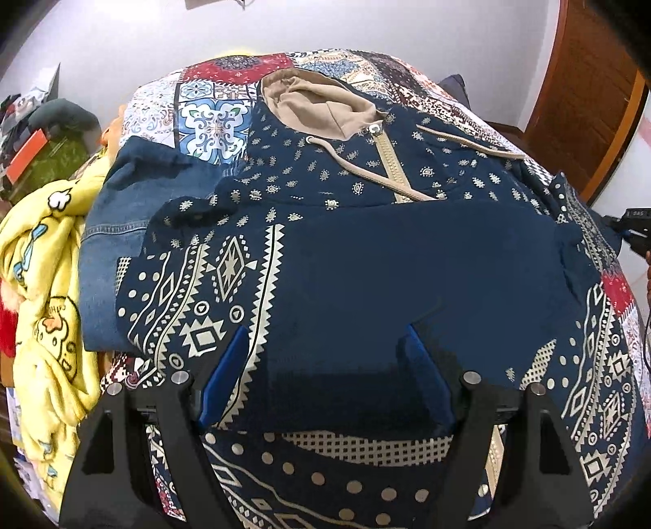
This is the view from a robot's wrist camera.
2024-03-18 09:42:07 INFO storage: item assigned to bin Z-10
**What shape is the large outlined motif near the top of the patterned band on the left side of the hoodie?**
Diamond

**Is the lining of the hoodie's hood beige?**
Yes, it's beige.

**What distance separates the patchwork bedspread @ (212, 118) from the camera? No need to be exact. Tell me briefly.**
About 319 mm from the camera.

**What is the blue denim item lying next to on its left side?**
It is lying next to a yellow cartoon-print cloth.

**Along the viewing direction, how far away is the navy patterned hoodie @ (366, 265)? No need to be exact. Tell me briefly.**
Estimated at 153 mm.

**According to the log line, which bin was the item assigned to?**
Bin Z-10

